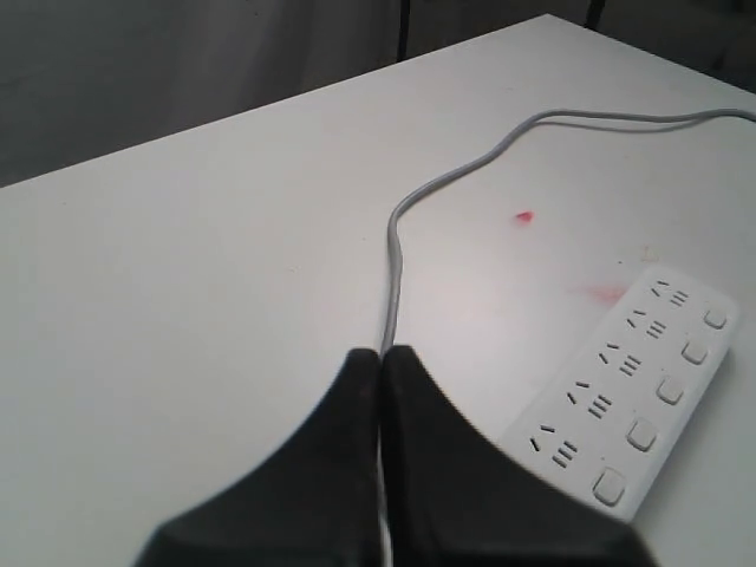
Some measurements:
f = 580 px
find the forward offset of the power strip from the fingertips along the tool axis
Roughly 7.4 inches
Operator check: the power strip left or right of TCP?
Right
